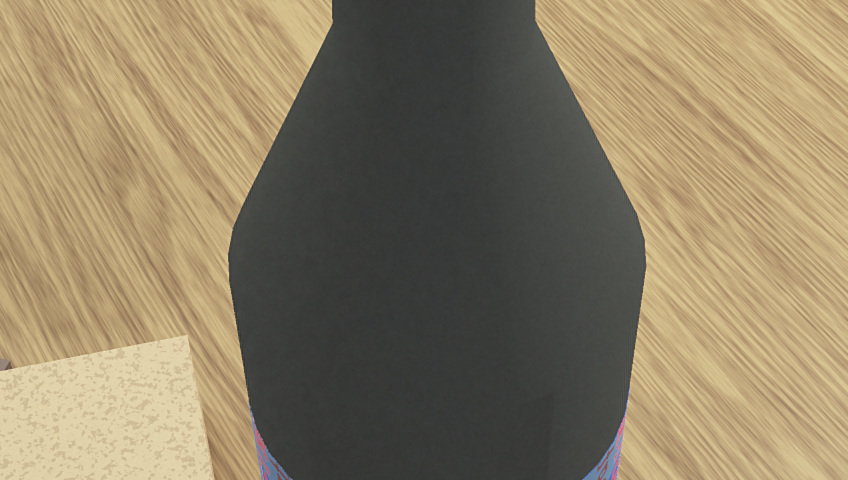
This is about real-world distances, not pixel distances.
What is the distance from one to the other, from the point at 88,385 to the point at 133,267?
84mm

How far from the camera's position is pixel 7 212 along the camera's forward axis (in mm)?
544

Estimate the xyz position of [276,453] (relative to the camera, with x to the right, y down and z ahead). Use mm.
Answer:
(-28, 40, 287)

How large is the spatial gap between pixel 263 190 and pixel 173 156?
307 mm

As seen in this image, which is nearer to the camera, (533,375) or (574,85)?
(533,375)

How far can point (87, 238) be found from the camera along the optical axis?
53.4 centimetres

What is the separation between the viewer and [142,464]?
1.406 ft

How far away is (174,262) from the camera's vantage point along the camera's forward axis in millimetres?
526

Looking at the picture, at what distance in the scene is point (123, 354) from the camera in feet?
1.494

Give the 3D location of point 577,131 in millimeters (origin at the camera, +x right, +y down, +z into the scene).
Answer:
(25, -18, 251)

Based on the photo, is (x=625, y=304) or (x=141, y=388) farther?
(x=141, y=388)

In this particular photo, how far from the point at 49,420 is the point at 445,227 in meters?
0.236

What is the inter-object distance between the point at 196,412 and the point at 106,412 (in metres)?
0.026

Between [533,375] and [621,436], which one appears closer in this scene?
[533,375]

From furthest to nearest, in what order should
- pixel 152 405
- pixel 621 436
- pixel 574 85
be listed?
pixel 574 85 → pixel 152 405 → pixel 621 436

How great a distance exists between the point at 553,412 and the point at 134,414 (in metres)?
0.209

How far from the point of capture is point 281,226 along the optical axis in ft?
0.834

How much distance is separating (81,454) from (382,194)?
0.735 feet

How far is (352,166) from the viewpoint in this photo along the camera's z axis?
23.9 cm

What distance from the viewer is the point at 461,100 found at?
9.07 inches

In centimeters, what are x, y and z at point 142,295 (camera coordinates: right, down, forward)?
(-9.5, 1.9, 51.6)

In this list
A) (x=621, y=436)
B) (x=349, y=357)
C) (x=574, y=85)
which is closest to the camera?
(x=349, y=357)

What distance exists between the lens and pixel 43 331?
50.6 cm
